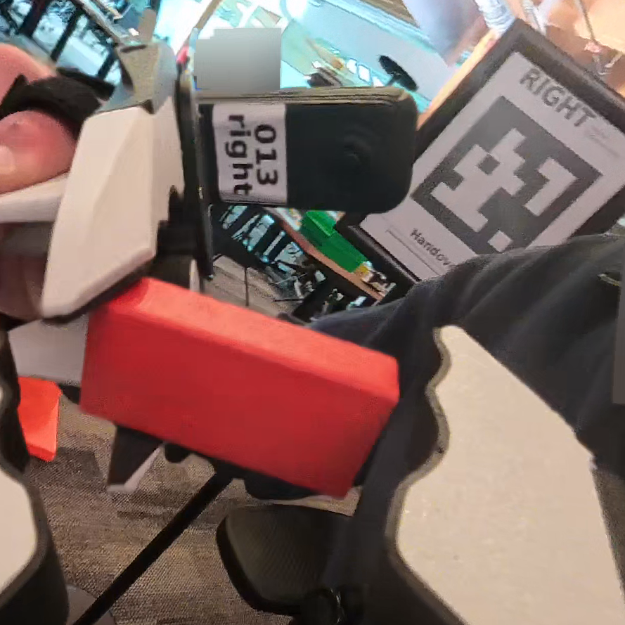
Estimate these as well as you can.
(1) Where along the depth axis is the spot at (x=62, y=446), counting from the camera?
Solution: Approximately 141.9 centimetres
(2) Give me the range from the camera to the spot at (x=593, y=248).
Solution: Approximately 41.2 centimetres
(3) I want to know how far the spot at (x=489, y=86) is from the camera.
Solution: Approximately 75.7 centimetres
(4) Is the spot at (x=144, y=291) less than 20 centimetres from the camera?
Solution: Yes
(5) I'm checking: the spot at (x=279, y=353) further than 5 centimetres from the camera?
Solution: Yes
